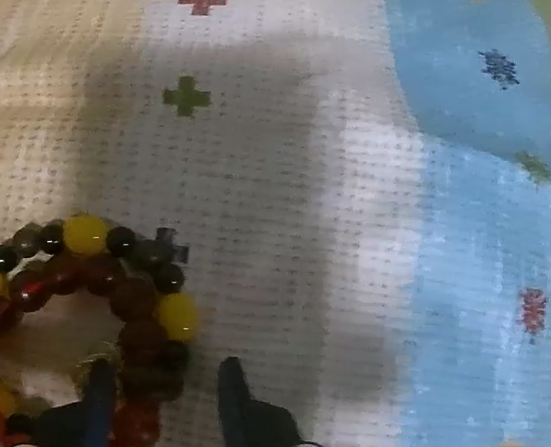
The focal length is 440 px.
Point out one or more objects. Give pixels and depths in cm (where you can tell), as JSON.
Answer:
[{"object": "bead bracelets", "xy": [89, 296]}, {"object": "striped cloth", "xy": [496, 232], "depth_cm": 15.5}]

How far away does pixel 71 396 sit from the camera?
0.11 metres

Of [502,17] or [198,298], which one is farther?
[502,17]

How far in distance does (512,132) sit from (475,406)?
117 millimetres

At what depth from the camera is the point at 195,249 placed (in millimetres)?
135

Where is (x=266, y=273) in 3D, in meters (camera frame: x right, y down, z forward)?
(-0.003, 0.015, 0.136)

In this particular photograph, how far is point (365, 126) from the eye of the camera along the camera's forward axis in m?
0.16

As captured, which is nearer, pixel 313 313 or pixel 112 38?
pixel 313 313

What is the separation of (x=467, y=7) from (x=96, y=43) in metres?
0.19

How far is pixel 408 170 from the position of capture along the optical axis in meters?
0.15

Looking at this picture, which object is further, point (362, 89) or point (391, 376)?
point (362, 89)

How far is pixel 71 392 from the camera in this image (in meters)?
0.11

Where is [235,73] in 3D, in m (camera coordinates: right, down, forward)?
(-0.013, -0.056, 0.157)

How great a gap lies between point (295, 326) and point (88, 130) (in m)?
0.10

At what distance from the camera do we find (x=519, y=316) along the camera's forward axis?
149mm

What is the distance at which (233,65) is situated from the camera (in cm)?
15.9

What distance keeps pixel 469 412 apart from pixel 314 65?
0.14 metres

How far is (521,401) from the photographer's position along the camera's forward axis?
140 mm
